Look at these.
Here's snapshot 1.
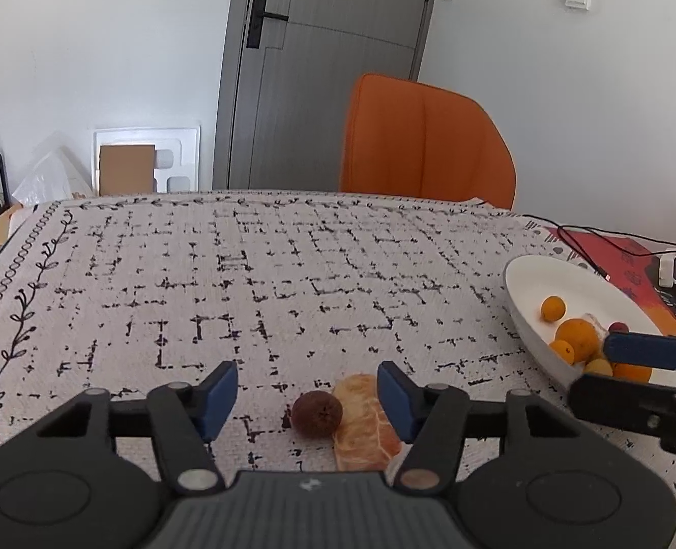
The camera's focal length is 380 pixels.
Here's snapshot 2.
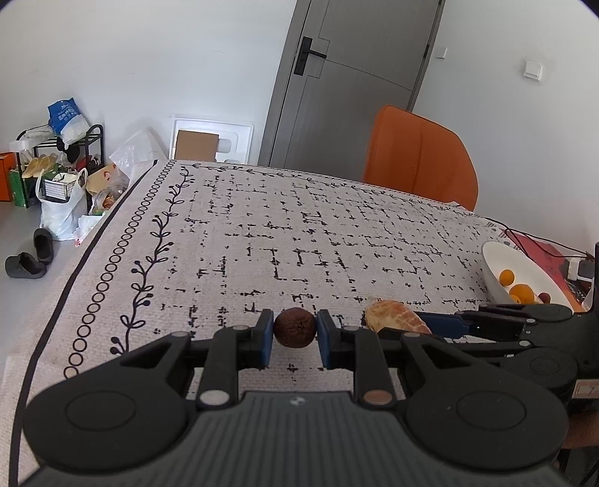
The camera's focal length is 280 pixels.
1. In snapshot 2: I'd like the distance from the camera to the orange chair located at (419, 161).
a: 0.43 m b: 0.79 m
b
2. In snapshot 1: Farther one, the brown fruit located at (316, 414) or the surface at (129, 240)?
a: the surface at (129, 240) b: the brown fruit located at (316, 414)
a
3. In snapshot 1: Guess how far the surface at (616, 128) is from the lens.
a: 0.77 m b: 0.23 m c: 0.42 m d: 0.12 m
a
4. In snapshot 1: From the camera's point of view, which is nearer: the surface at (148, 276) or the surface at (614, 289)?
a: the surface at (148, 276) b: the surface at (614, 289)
a
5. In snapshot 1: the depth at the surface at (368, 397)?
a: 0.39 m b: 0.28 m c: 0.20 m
c
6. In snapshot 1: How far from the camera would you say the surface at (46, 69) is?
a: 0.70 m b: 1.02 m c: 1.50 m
b
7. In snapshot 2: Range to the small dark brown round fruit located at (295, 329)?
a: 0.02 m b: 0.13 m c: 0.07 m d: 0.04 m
b
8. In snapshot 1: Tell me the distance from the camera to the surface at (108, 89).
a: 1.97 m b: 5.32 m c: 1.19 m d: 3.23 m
c
